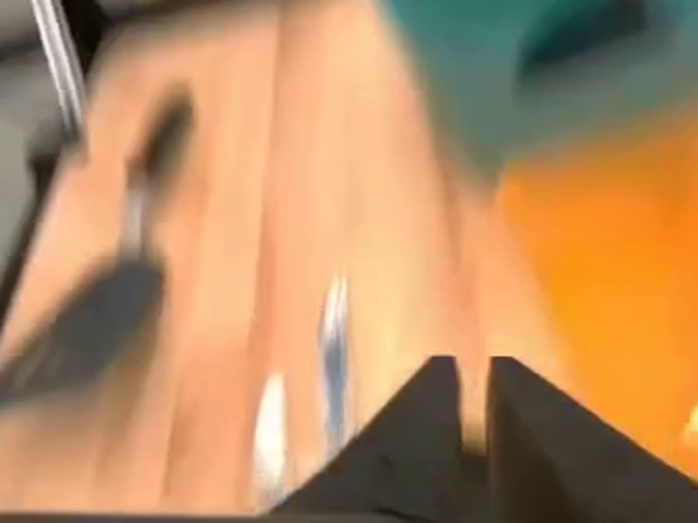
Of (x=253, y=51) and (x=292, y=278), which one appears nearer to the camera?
(x=292, y=278)

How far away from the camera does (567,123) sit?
383mm

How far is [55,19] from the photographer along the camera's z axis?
2.188 ft

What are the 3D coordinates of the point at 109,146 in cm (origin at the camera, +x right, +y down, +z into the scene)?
(-20.8, -10.1, 61.8)

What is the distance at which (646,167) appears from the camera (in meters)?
0.400

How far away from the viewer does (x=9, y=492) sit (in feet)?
1.360

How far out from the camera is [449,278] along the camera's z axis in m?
0.402

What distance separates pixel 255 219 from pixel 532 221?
19.9 cm

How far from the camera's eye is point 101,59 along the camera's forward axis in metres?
0.723

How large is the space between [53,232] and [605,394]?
1.460 ft

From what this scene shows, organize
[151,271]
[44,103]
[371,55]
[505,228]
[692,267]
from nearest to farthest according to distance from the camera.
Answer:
[692,267]
[505,228]
[151,271]
[371,55]
[44,103]

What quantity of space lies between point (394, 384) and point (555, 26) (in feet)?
0.997

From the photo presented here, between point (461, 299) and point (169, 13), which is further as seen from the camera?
point (169, 13)

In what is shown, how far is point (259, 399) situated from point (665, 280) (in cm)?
23.7

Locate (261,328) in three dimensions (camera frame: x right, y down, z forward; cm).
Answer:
(-5.3, 4.2, 42.8)

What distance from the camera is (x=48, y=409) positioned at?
0.446 metres

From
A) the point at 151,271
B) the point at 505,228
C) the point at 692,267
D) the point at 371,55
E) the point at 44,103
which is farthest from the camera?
the point at 44,103

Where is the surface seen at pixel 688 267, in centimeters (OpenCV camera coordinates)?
(18.5, 0.3, 34.9)

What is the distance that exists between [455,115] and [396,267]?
99 millimetres

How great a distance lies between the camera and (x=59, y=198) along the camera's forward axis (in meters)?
0.593

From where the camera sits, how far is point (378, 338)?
393 mm

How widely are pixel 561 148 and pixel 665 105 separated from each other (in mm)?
67

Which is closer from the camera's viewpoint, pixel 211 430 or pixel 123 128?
pixel 211 430
